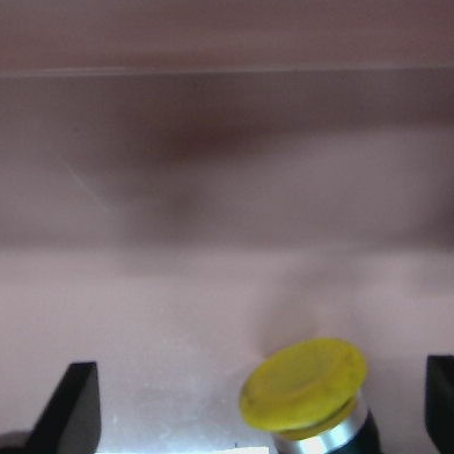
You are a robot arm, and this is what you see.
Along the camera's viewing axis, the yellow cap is 5.6 inches out.
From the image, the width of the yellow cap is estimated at 1.4 inches.
